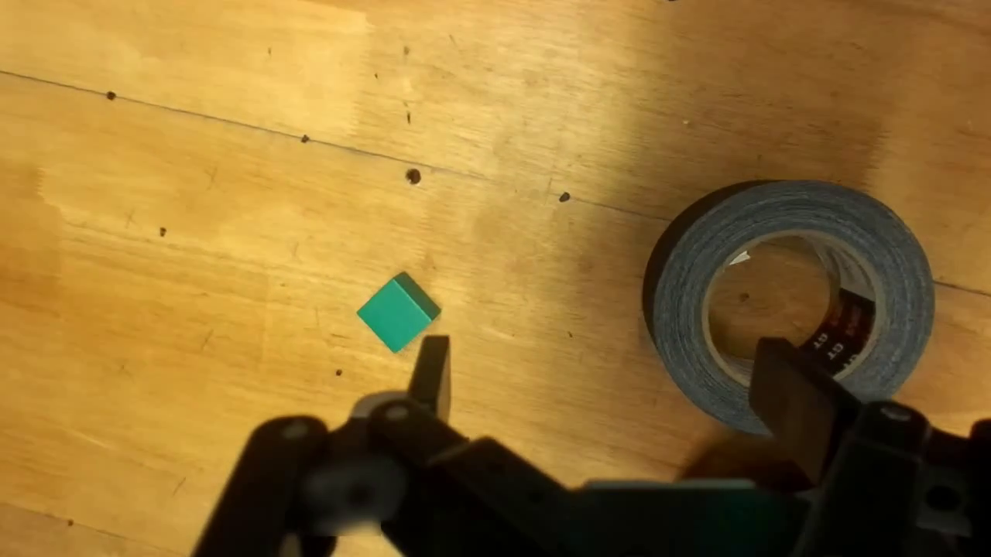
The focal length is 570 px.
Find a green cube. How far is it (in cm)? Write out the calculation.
Pixel: (396, 312)
Edge pixels: (375, 334), (423, 289)
Size in pixels = √((423 - 375)² + (334 - 289)²) = 66 px
True size ≈ 3.8 cm
Depth = focal length × true size / size in pixels = 570 × 3.8 / 66 = 32.8 cm
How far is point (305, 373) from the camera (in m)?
0.369
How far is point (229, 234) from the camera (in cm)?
35.5
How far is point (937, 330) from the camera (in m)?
0.308
